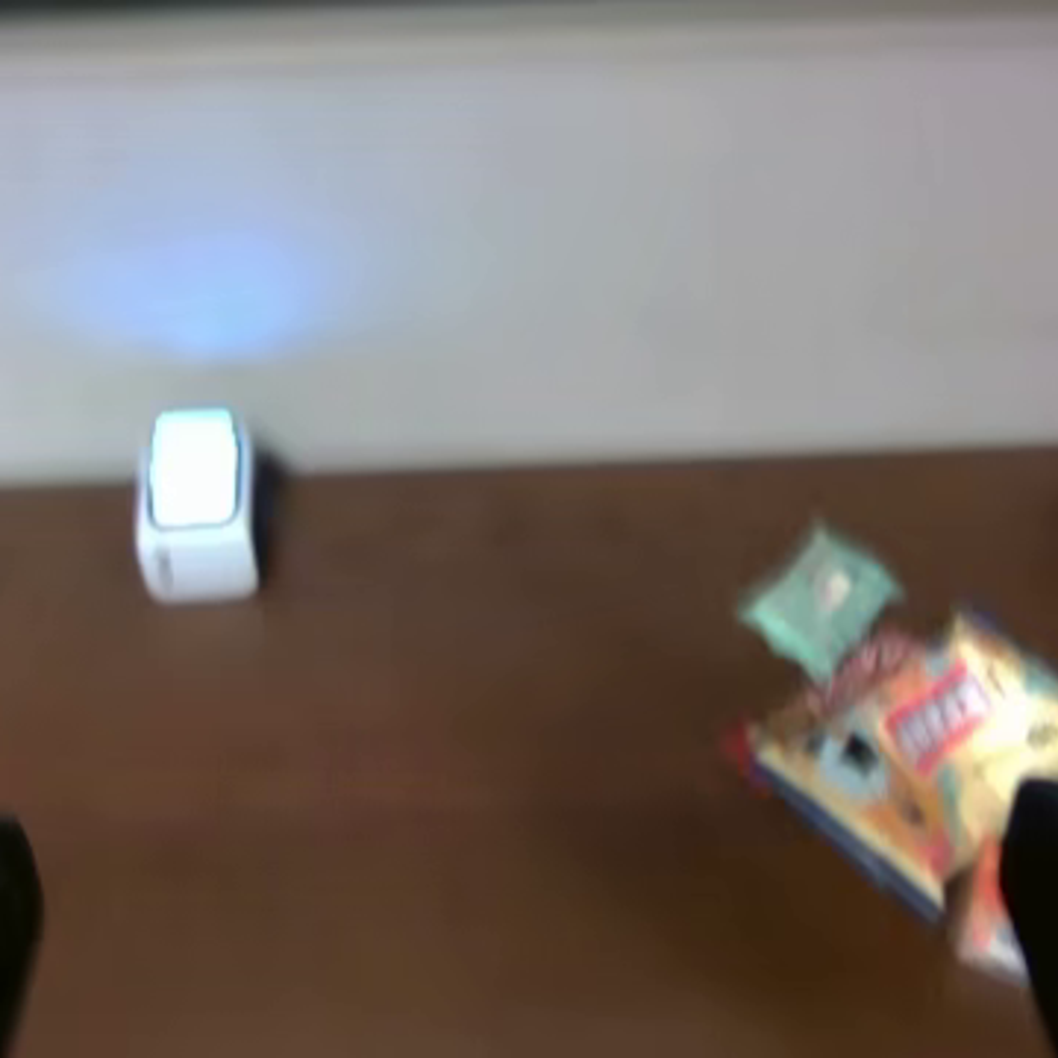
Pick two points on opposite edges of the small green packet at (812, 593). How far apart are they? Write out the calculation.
Actual size ≈ 7.2 cm
Edges: (786, 570), (860, 637)
Size in pixels = √((860 - 786)² + (637 - 570)²) = 100 px
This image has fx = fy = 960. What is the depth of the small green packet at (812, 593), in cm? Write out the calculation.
Distance = focal length × actual size / size in pixels = 960 × 7.2 / 100 = 69.1 cm
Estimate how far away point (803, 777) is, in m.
0.591
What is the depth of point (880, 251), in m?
0.738
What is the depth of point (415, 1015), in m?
0.529
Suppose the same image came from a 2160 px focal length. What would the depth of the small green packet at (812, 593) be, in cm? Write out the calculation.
Distance = focal length × actual size / size in pixels = 2160 × 7.2 / 100 = 155.5 cm
